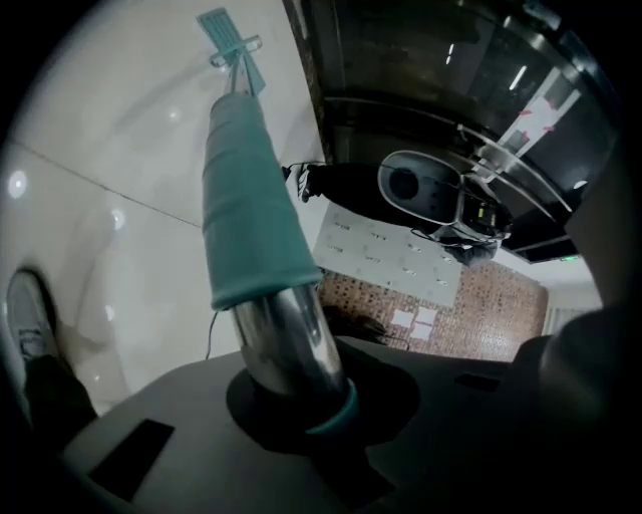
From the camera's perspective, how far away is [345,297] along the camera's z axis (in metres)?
1.953

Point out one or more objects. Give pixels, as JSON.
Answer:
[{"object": "steel tube", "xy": [292, 345]}, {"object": "teal sleeve", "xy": [247, 191]}]

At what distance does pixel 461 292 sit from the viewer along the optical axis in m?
1.881
